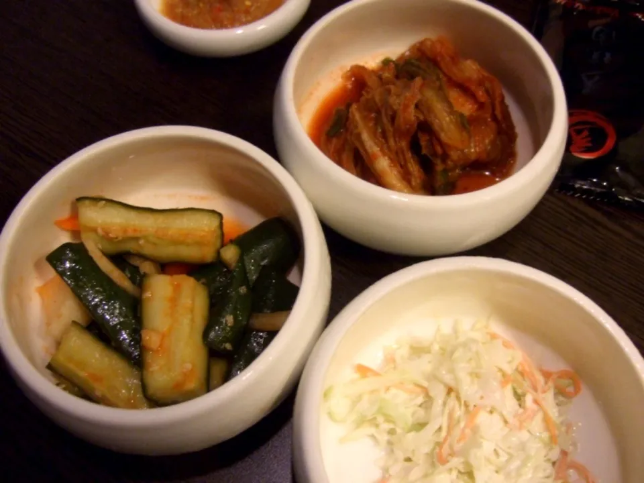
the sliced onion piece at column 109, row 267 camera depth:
0.276 metres.
